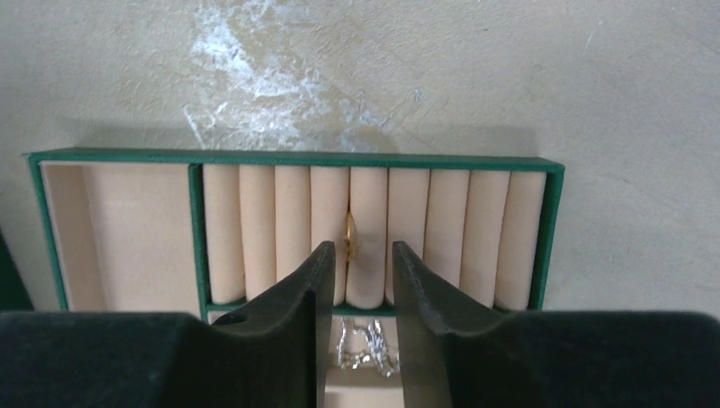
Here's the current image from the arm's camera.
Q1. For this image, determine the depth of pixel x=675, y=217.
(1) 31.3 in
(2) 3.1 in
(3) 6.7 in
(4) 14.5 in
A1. 3

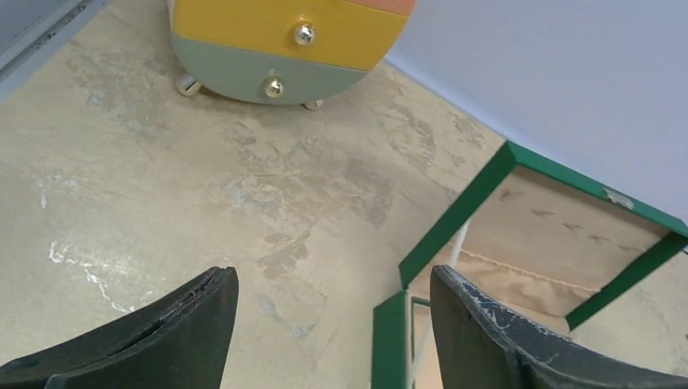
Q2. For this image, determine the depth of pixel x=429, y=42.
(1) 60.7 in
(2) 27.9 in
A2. 2

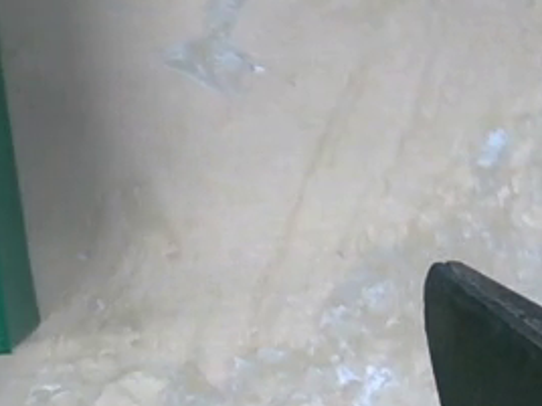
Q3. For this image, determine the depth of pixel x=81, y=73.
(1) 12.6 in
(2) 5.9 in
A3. 1

